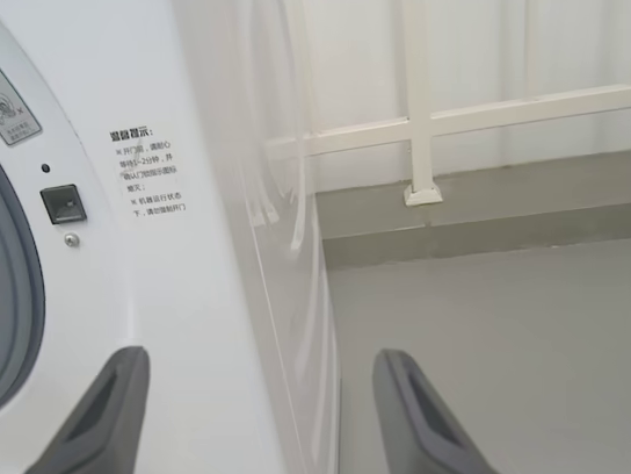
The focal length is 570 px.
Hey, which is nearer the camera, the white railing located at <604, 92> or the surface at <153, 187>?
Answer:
The surface at <153, 187>, by the look of it.
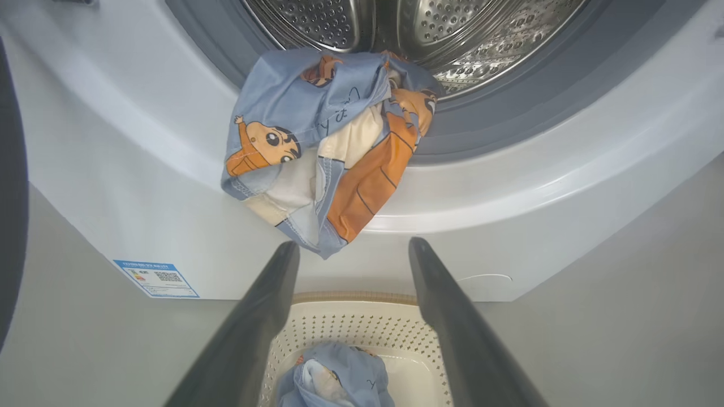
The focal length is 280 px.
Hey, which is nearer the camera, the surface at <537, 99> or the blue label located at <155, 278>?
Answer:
The surface at <537, 99>, by the look of it.
